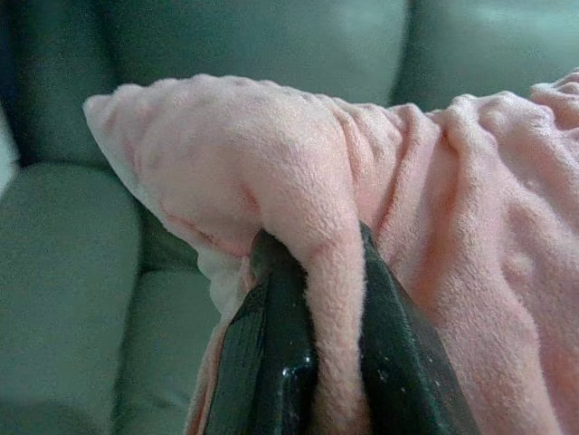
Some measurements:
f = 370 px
the spot at (x=258, y=159)–the spot at (x=190, y=148) distance (cm) = 3.9
sensor-to-spot at (x=190, y=148) distance (cm) = 10.9
sensor-to-spot at (x=306, y=181) distance (cm) = 7.1
measured distance the spot at (x=401, y=13) to the spot at (x=498, y=212) (cm) = 69.9
deeper of the spot at (x=401, y=13) and the spot at (x=521, y=323) = spot at (x=401, y=13)
Distance (the spot at (x=306, y=181), the spot at (x=455, y=333)) (cm) = 4.6
the spot at (x=258, y=159) observed depth (cm) = 7.9
